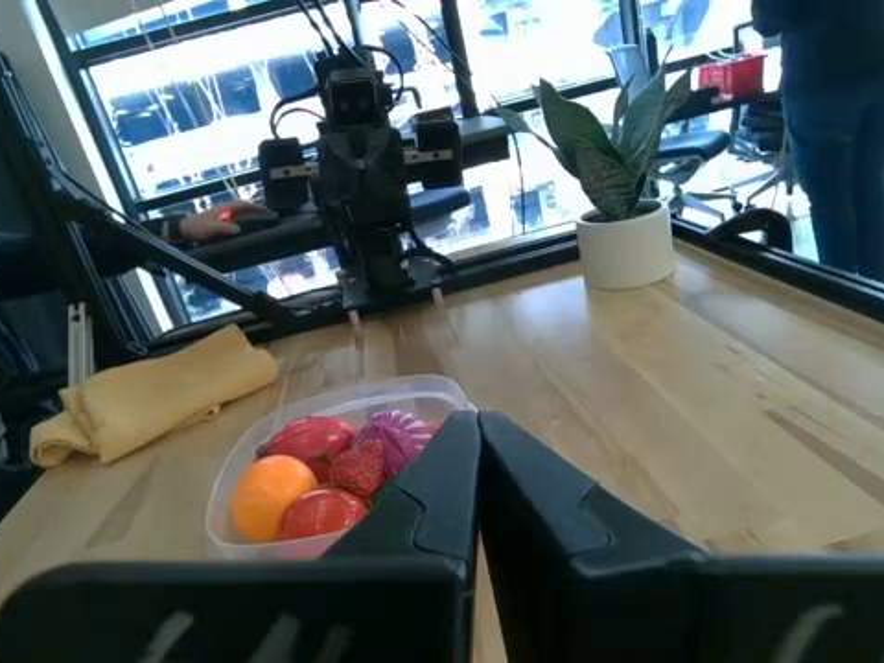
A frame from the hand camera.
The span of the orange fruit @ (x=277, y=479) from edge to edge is 2.1 inches.
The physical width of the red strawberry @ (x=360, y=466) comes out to 1.3 inches.
